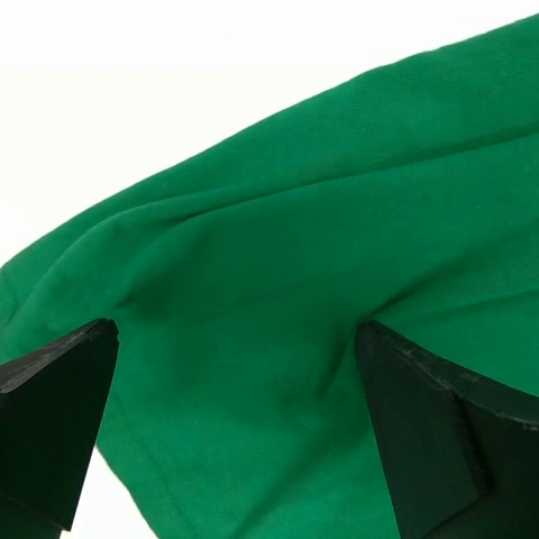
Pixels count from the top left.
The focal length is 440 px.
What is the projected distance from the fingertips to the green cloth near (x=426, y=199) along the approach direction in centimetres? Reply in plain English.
The green cloth near (x=426, y=199): 2.0 cm.
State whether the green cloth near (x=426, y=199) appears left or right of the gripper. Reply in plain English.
My answer: right.
